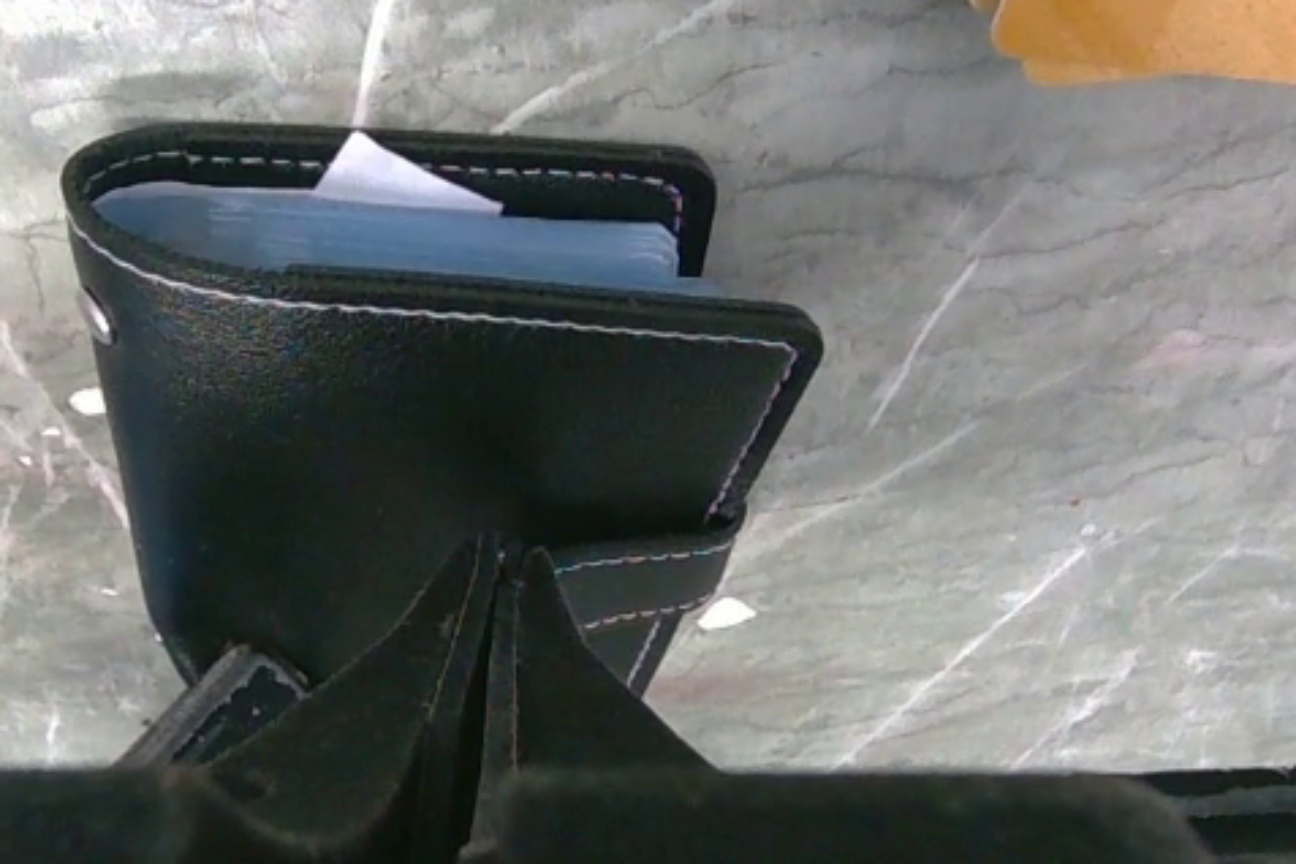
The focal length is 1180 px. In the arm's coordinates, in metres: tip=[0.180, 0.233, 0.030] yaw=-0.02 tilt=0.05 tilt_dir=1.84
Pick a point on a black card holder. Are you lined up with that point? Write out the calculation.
Black card holder: pixel (365, 417)
Going straight down, the gripper lands at: (504, 427)
Offset right in the picture: about -0.014 m
Offset up in the picture: about 0.024 m
Picture right, in the arm's axes = (cos(yaw), sin(yaw)) = (cos(-0.02), sin(-0.02)) = (1.000, -0.020)
Picture up, in the arm's axes = (-sin(yaw), cos(yaw)) = (0.020, 1.000)
Move = offset right * picture right + offset up * picture up = -0.014 * (1.000, -0.020) + 0.024 * (0.020, 1.000) = (-0.014, 0.024) m
Target = tip + move = (0.180, 0.233) + (-0.014, 0.024) = (0.166, 0.257) m
Distance to move = sqrt((-0.014)^2 + 0.024^2) = 0.028 m
Lined up (within 0.02 m)? 0.028 >= 0.02, so no
